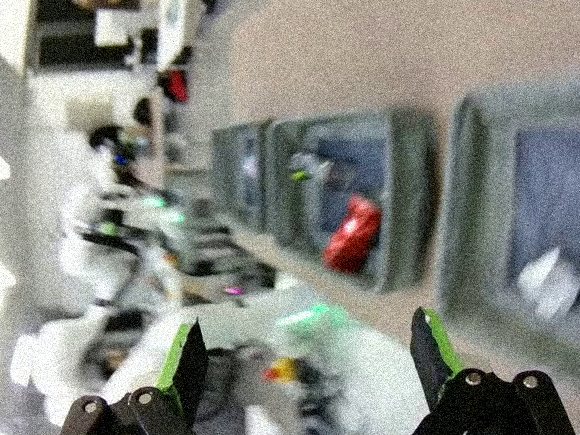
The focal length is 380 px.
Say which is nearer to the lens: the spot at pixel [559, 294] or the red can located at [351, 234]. The spot at pixel [559, 294].
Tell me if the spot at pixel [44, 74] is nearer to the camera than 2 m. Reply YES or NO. NO.
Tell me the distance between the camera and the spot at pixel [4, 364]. About 2.916 m.
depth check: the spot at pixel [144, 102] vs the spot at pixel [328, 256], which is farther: The spot at pixel [144, 102].
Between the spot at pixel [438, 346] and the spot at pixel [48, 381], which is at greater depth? The spot at pixel [48, 381].
